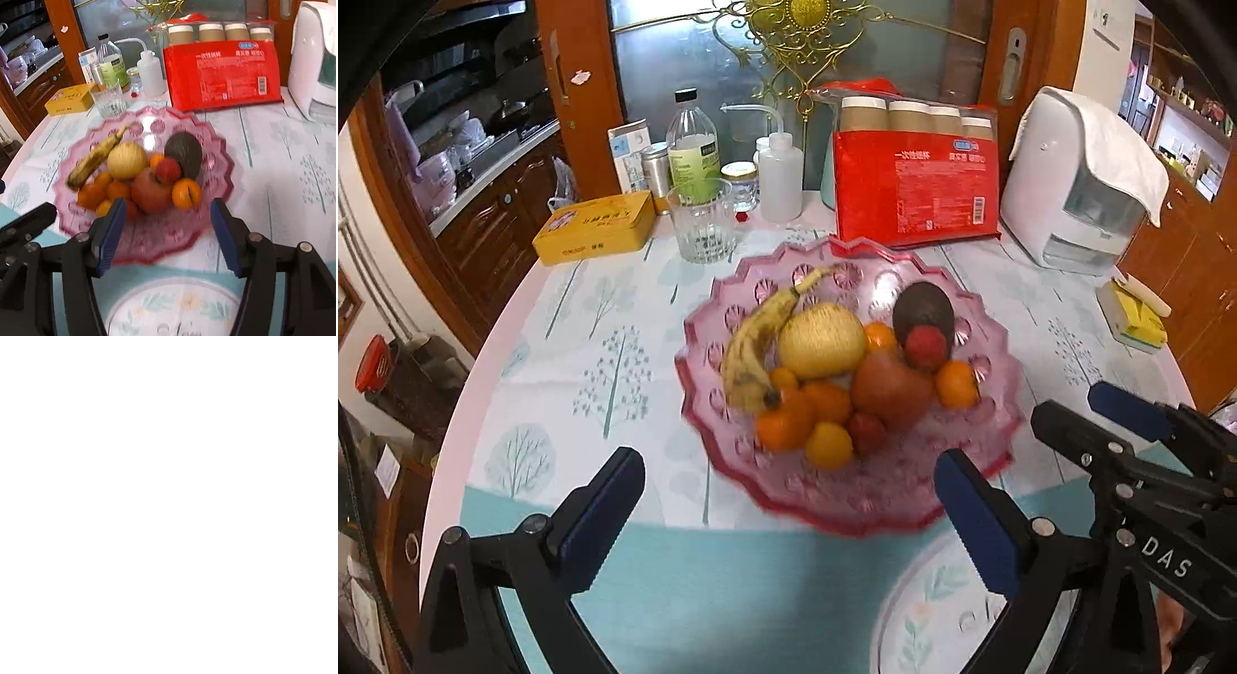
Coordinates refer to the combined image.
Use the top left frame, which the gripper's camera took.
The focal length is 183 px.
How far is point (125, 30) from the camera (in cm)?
48.4
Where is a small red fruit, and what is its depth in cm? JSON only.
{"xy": [168, 170], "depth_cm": 23.5}
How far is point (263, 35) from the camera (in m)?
0.32
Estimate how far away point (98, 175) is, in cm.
28.5
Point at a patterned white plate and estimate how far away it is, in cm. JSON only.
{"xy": [177, 309], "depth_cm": 17.5}
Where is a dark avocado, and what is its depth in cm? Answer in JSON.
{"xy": [183, 150], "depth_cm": 25.3}
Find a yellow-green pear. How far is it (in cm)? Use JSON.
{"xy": [127, 160], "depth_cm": 26.9}
